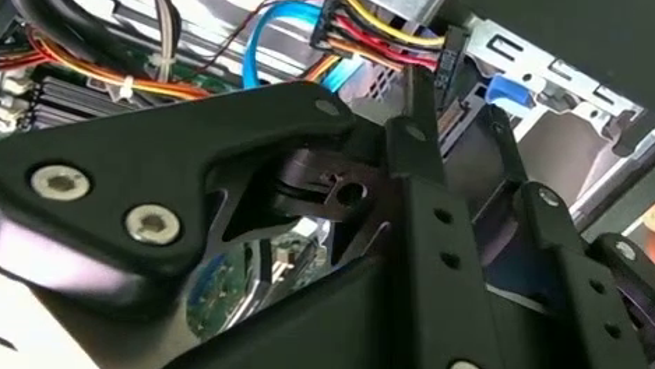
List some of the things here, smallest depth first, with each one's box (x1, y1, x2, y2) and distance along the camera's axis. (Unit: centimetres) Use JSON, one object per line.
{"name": "black cable connector", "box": [434, 27, 469, 112], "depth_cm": 15.8}
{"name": "green circuit board", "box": [187, 242, 260, 340], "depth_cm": 39.0}

